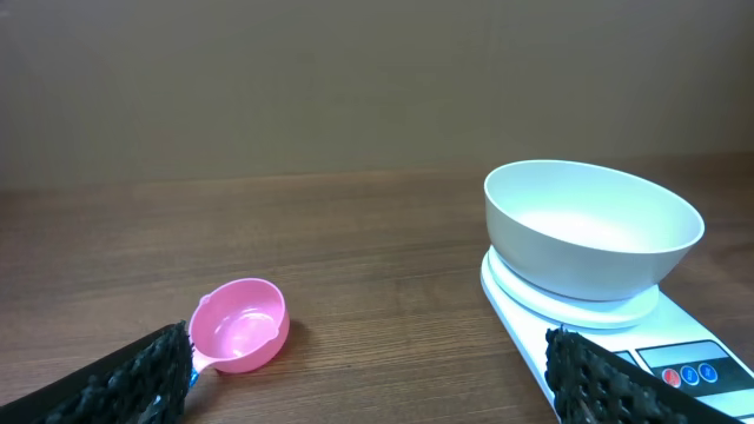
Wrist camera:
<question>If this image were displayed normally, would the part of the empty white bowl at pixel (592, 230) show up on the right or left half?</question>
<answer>right</answer>
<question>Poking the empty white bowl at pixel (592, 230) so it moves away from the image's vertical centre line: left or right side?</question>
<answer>left</answer>
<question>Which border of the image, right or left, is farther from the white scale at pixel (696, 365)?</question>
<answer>left</answer>
